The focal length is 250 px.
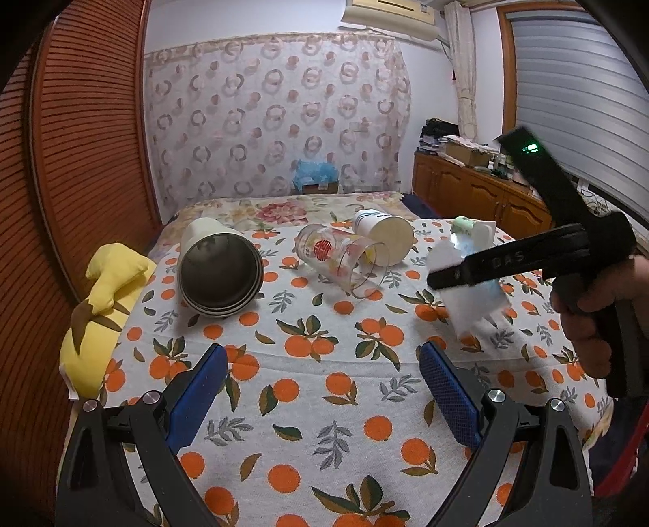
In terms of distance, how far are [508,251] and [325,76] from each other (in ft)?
7.256

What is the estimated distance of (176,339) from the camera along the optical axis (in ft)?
0.724

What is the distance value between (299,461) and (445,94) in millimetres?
2791

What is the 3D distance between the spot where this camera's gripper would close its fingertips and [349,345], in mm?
102

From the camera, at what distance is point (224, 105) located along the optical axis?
5.129ft

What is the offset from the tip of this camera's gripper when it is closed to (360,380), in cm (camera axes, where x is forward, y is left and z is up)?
(6.2, -3.1, -5.1)

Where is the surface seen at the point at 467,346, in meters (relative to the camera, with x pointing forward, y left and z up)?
(0.215, -0.145, -0.071)

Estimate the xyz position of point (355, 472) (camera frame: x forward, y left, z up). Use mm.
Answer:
(128, -21, -132)

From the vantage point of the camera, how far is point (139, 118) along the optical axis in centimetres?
76.9

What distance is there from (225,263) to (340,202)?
3.952 ft

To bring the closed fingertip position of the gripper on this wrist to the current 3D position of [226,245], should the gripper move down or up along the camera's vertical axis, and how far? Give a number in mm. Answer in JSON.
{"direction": "up", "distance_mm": 69}

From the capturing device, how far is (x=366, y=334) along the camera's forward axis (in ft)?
0.775

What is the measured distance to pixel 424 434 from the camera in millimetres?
148

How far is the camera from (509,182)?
4.238 ft

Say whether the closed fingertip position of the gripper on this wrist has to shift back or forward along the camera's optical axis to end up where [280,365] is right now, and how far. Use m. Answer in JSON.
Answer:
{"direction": "forward", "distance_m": 0.075}

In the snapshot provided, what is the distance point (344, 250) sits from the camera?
0.848 ft

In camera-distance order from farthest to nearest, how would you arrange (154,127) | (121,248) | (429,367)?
(154,127) → (121,248) → (429,367)

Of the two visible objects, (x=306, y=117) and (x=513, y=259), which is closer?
(x=513, y=259)

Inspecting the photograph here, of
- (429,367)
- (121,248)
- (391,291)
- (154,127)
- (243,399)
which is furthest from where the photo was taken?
(154,127)

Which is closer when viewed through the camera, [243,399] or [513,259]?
[513,259]

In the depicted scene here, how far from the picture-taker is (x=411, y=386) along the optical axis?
18.5cm

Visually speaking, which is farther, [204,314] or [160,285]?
[160,285]

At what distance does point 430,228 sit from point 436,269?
27.9 cm

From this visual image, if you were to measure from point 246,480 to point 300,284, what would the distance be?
223 millimetres

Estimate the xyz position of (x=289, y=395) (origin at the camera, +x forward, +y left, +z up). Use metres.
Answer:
(0.181, 0.028, -0.095)

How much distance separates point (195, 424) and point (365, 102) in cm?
232.8

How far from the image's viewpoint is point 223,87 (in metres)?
1.469
